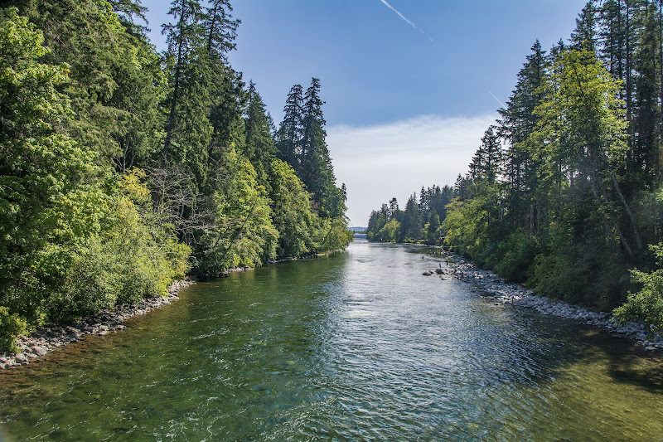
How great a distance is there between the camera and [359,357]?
12664 mm

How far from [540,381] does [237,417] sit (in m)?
8.96

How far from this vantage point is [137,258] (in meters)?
17.4

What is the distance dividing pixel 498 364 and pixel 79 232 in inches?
597

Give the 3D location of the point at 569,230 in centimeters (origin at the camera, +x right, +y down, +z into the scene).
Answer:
(1536, 64, 2248)

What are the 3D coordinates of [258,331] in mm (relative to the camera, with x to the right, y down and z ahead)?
(-3135, 4765, 15078)

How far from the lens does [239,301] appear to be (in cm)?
2047

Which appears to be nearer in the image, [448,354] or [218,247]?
[448,354]

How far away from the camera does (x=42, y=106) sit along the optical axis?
10.5 m

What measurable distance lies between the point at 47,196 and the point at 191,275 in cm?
1907

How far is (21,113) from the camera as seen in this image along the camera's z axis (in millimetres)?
10523

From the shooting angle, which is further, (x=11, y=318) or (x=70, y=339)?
(x=70, y=339)

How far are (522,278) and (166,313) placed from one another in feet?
87.8

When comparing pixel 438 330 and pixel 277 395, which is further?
pixel 438 330

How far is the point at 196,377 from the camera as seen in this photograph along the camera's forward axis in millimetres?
10344

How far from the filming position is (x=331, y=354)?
12.8 metres

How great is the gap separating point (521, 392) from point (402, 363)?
365cm

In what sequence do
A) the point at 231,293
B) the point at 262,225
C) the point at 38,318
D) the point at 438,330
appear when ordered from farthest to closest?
the point at 262,225 → the point at 231,293 → the point at 438,330 → the point at 38,318

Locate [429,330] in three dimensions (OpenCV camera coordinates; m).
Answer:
(4.54, 5.06, 16.12)

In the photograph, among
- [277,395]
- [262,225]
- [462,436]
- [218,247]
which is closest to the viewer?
[462,436]

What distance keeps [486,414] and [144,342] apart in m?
11.7

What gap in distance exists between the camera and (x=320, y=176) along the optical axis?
68.6 m

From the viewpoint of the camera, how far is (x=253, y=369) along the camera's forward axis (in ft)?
36.7
